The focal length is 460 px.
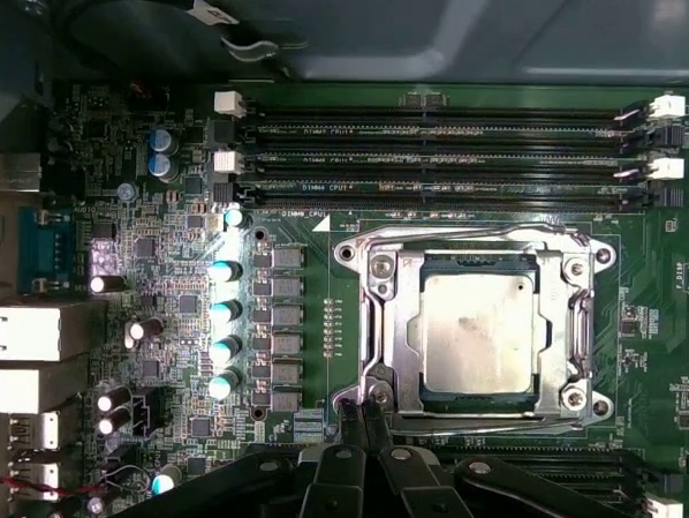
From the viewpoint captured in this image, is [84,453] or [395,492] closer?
[395,492]

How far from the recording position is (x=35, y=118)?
161 mm

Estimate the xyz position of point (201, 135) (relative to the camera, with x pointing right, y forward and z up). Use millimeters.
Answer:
(-53, 169, 46)

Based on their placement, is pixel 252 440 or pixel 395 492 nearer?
pixel 395 492

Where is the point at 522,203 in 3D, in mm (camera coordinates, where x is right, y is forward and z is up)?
(65, 166, 20)

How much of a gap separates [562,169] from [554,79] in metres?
0.032

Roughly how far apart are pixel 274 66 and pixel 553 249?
0.119m

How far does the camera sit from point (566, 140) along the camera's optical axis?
0.544ft

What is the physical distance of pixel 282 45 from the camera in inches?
5.99

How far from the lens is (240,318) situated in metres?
0.169

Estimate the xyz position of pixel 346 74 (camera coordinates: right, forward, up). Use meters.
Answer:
(0.001, 0.168, 0.068)

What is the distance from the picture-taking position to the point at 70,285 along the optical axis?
168 mm

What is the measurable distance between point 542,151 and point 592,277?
48 mm

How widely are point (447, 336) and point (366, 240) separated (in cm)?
4.4

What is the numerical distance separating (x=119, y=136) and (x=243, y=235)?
2.37 inches

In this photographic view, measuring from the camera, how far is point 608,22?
0.425ft

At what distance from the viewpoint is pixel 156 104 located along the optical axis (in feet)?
0.554

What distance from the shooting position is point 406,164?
0.546 ft

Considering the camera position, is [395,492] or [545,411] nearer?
[395,492]

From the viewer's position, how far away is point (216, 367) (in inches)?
6.62

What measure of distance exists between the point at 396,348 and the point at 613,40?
119 mm
